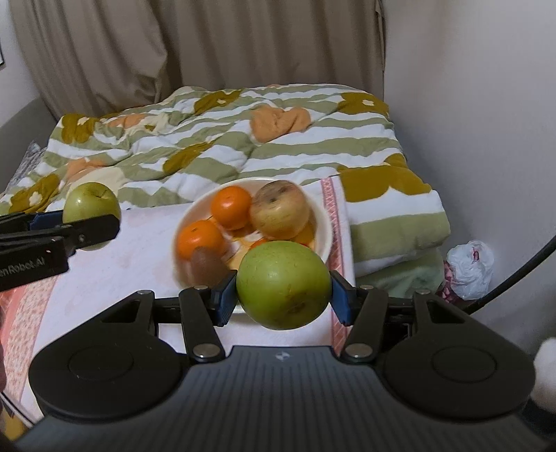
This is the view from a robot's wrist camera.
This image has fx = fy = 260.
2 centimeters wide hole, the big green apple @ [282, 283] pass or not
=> No
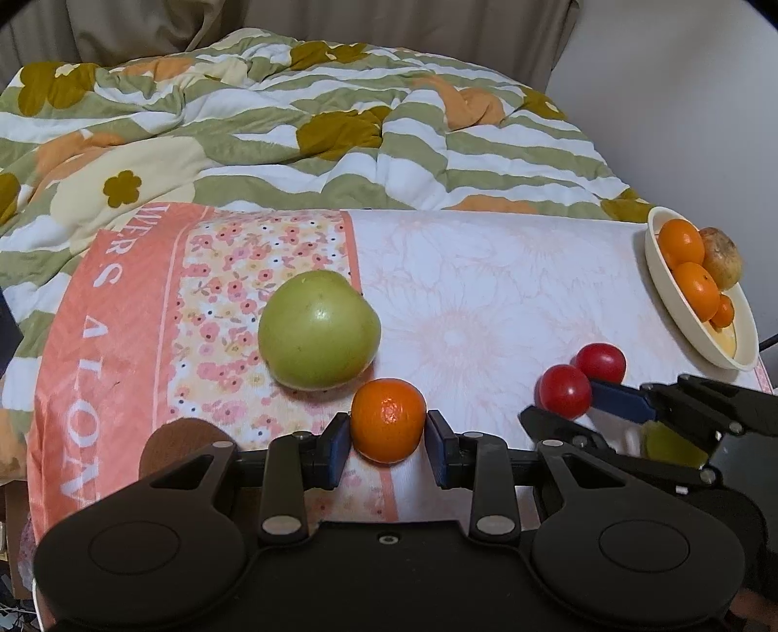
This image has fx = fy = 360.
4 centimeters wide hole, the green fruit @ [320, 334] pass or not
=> No
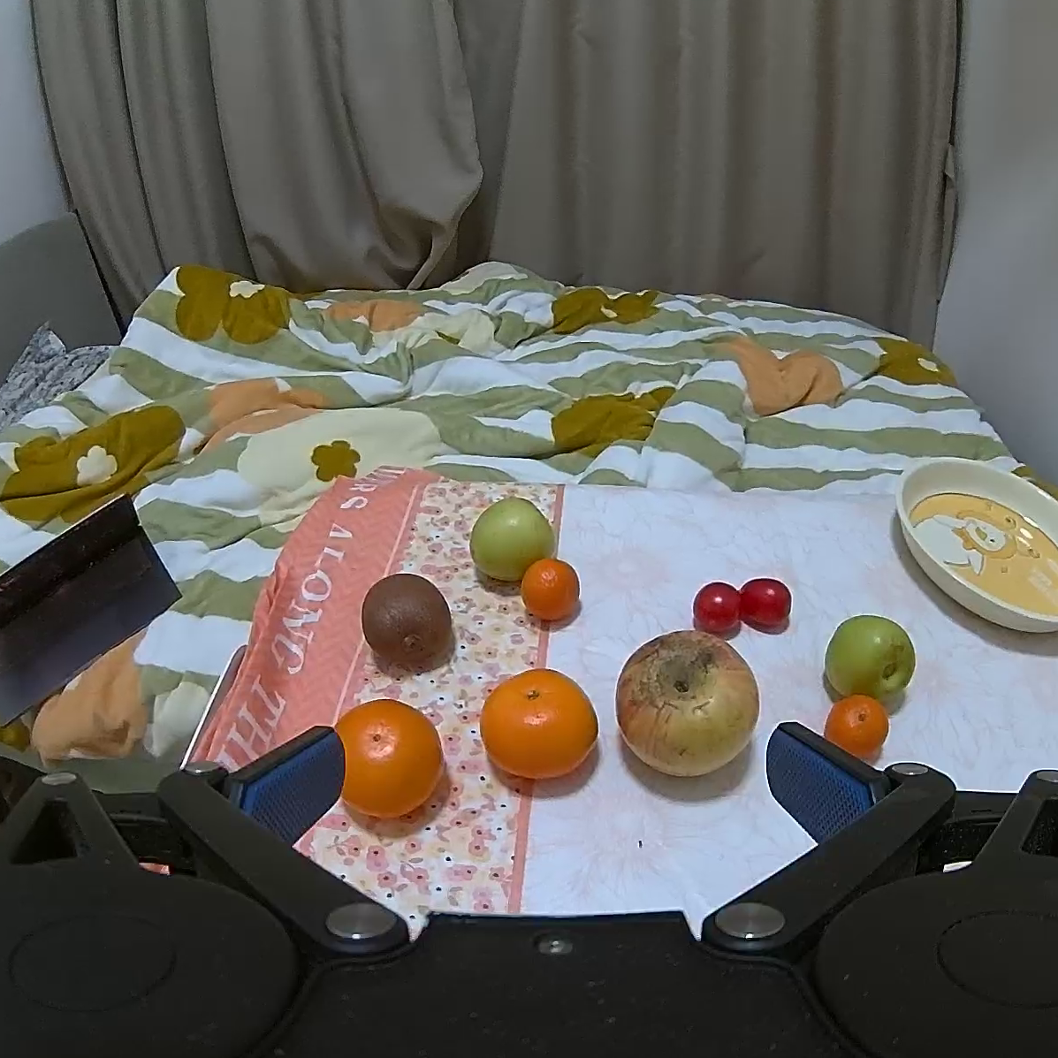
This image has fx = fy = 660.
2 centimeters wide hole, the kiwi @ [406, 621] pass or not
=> No
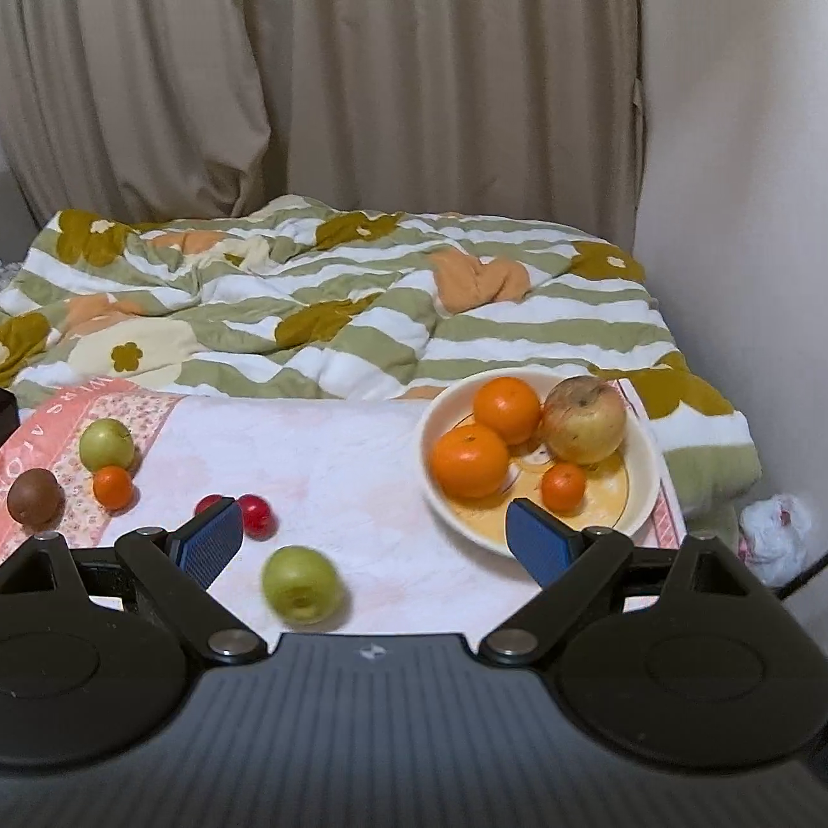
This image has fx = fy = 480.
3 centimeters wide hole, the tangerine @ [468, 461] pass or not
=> No
